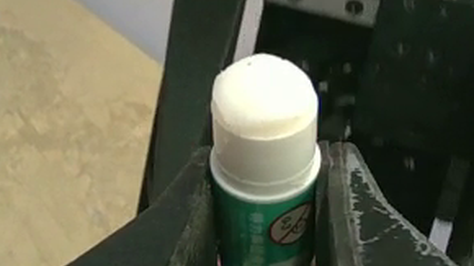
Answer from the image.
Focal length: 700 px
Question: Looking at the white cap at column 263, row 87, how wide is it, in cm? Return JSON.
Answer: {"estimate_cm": 1.7}

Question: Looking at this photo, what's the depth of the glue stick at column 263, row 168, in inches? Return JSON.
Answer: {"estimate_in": 4.5}

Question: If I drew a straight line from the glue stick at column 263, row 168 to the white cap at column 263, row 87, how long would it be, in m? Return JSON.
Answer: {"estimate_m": 0.013}

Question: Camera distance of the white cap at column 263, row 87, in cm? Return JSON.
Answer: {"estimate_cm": 11.5}

